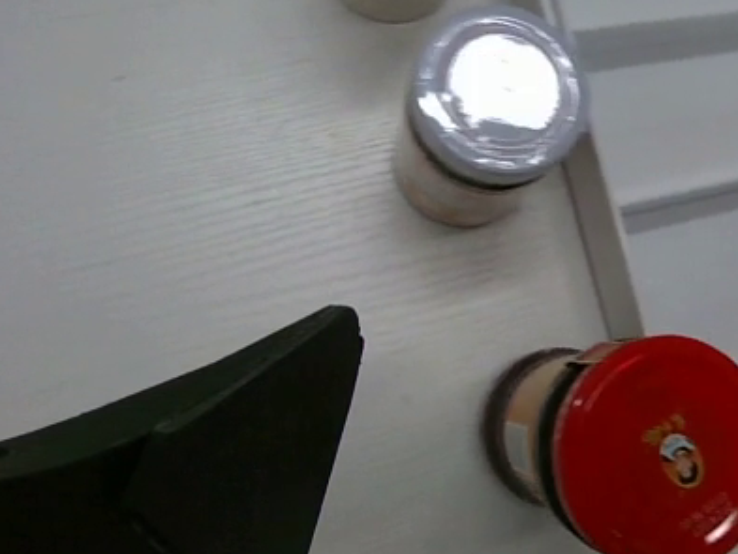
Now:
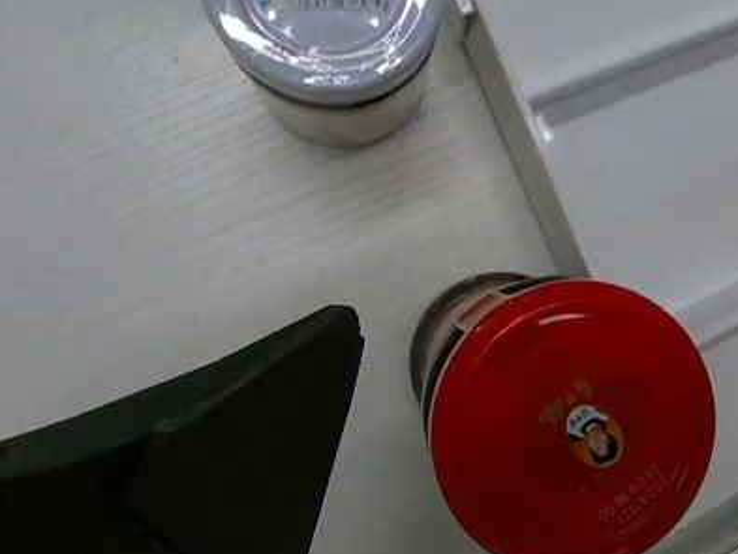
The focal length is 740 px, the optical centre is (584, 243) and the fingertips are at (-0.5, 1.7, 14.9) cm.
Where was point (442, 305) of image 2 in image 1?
[521, 368]
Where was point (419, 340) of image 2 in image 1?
[498, 396]
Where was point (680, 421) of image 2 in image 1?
out of view
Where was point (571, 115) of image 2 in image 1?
[645, 227]
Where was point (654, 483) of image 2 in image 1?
[723, 507]
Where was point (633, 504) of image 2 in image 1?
[706, 521]
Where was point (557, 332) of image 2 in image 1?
[662, 373]
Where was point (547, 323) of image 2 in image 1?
[655, 365]
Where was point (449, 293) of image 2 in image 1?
[527, 360]
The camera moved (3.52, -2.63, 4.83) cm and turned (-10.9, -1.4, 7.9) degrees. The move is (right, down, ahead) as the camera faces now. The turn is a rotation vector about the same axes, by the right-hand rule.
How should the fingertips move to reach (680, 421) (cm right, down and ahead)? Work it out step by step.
In image 1: out of view, so can't triangulate
Estimated depth ≈ 16.7 cm
Right of the camera = (x - centre x) * depth / focal length = (680 - 584) * 16.7 / 740 = 2.2 cm
Down from the camera = (y - centre y) * depth / focal length = (421 - 243) * 16.7 / 740 = 4.0 cm
From the fingertips = (right, down, depth) - fingertips = (2.2, 4.0, 16.7) - (-0.5, 1.7, 14.9) = (2.7, 2.3, 1.8) cm
Between the fingers? no
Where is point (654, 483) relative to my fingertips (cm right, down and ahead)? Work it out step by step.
In image 1: (723, 507)
Lens distortion: small
With the camera's turn undone = (723, 507) rotated by (10.9, 1.4, -7.9) degrees = (759, 337)
Shift in y = 337 - 483 = -146 px
Pixels from centre = 337 - 243 = 94 px
Depth = (focal length * move down - pixels from centre * move ahead) / shift = (740 * (-2.63) - 94 * 4.83) / (-146) = (-1946.2 - 454.02) / (-146) = -2400.22 / (-146) = 16.4 cm
Right of the camera = (x - centre x) * depth / focal length = (654 - 584) * 16.4 / 740 = 1.6 cm
Down from the camera = (y - centre y) * depth / focal length = (483 - 243) * 16.4 / 740 = 5.3 cm
From the fingertips = (right, down, depth) - fingertips = (1.6, 5.3, 16.4) - (-0.5, 1.7, 14.9) = (2.1, 3.6, 1.5) cm
Between the fingers? no
